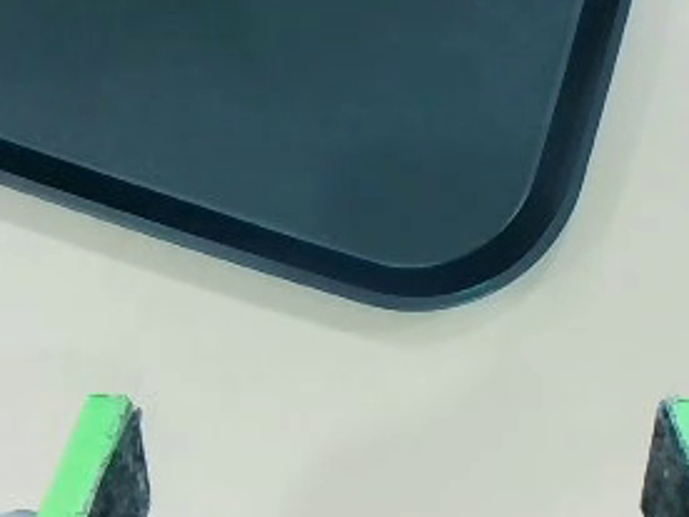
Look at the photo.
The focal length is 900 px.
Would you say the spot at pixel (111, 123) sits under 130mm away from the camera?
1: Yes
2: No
2
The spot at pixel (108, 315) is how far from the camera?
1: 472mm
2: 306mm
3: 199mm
2
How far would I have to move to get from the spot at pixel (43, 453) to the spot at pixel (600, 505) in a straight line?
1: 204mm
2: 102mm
1
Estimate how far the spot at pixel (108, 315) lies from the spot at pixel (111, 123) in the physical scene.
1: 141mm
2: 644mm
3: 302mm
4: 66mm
4
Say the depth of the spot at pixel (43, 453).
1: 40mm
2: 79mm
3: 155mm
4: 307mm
4
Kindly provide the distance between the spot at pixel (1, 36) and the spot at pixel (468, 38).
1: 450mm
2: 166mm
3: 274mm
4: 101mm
2
